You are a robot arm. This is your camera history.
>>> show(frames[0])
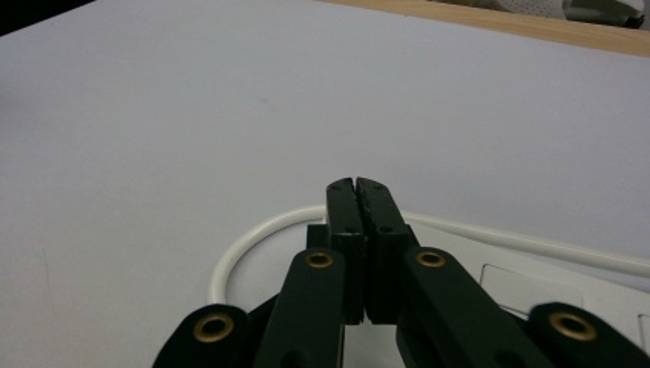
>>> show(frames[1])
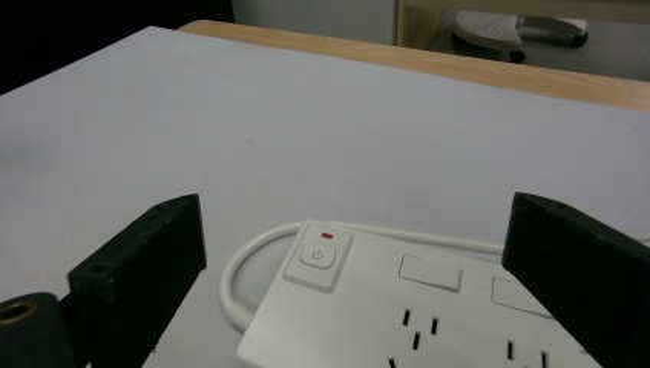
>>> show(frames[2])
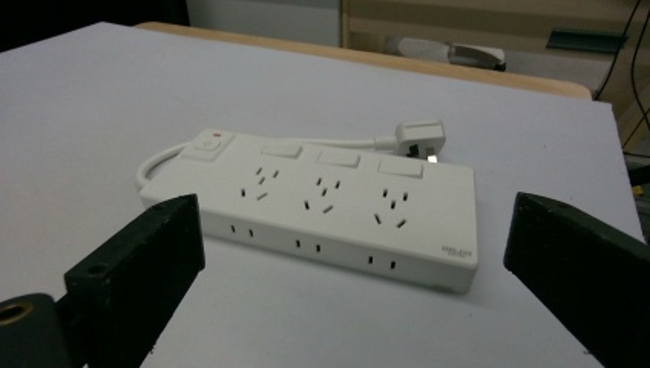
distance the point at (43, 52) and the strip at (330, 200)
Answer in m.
Estimated: 0.574 meters.
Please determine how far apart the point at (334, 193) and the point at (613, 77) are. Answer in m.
1.531 meters
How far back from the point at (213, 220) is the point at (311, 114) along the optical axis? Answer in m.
Around 0.130 meters, I think.
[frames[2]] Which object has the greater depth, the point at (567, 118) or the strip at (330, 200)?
The point at (567, 118) lies farther out.
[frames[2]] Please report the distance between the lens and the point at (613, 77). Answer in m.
Close to 1.232 meters.
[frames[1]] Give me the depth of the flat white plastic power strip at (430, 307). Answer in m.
Roughly 0.156 meters.
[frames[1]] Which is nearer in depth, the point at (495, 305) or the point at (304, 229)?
The point at (495, 305) is nearer the lens.
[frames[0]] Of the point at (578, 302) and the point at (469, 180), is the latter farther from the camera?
Yes.
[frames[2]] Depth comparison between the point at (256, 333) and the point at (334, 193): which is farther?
My answer is the point at (334, 193).
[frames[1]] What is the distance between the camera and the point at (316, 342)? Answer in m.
About 0.151 meters.
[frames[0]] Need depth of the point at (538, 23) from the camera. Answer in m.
0.329 meters, roughly.
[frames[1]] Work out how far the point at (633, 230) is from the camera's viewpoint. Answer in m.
Somewhere near 0.201 meters.
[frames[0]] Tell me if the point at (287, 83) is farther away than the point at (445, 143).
Yes.
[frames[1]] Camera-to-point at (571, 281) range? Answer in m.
Maybe 0.076 meters.
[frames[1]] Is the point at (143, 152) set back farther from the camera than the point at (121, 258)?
Yes.
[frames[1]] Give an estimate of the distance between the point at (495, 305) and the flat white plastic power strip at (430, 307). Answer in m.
I get 0.030 meters.
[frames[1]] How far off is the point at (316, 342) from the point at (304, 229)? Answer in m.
Roughly 0.065 meters in a straight line.
